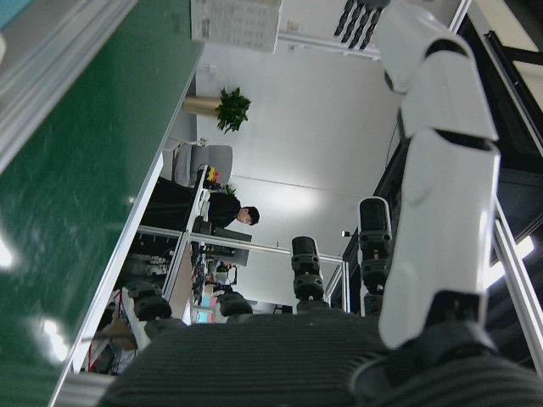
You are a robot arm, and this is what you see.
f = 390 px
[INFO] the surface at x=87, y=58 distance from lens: 35.8 cm
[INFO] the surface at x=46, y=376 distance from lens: 35.4 cm
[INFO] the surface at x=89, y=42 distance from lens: 36.1 cm
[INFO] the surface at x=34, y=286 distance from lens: 31.1 cm
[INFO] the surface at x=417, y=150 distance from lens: 11.1 cm
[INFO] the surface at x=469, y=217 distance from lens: 9.8 cm
